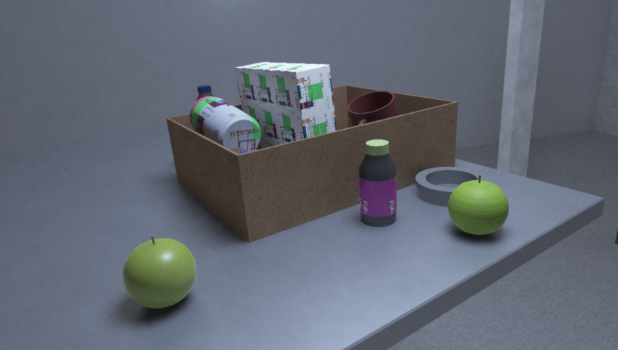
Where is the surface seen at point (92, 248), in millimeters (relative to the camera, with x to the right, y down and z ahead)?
(-292, 99, 599)

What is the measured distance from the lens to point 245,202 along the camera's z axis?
0.564m

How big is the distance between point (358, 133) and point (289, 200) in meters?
0.141

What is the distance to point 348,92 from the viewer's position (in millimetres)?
972

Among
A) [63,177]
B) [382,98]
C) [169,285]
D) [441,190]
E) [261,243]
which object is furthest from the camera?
[63,177]

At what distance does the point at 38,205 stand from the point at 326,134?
0.518 metres

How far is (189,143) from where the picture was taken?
70.1cm

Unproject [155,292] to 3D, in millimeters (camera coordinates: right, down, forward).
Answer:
(-149, 114, 431)

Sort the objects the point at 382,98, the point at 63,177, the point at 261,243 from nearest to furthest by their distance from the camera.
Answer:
1. the point at 261,243
2. the point at 382,98
3. the point at 63,177

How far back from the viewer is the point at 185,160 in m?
0.743

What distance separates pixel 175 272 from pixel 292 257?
15.1 centimetres

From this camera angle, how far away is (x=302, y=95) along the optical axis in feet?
2.103

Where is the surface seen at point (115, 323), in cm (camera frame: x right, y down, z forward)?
(-19.4, 14.8, 44.5)

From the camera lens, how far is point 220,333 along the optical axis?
0.420m

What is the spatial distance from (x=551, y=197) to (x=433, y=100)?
24.7 cm

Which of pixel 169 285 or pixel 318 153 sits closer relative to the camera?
pixel 169 285

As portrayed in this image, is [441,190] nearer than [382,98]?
Yes

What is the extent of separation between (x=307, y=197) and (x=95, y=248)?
293mm

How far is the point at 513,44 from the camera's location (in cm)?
192.1

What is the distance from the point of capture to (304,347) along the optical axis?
15.53 inches

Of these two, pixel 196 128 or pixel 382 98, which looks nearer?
pixel 196 128

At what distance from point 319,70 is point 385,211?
22.5 centimetres

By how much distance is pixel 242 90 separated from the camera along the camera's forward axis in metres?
0.793
